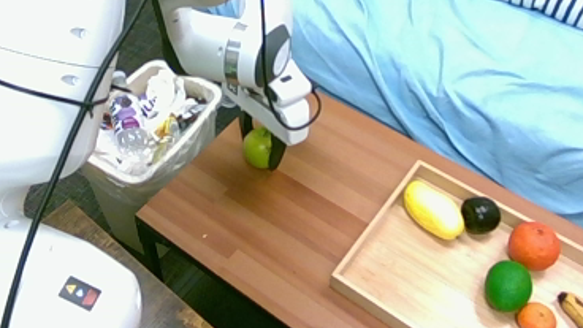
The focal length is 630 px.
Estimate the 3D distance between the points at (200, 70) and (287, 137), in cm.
20.0
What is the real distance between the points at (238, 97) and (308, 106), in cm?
15.3
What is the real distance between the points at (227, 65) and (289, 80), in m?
0.141
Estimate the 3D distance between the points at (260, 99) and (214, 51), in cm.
19.0
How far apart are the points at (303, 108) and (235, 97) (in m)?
0.162
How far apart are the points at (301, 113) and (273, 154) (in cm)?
12.3
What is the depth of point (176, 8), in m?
0.791
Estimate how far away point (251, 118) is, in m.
1.129
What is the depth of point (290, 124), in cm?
99.4
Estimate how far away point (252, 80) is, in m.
0.897
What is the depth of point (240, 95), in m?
1.103
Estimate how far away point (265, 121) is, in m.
1.060
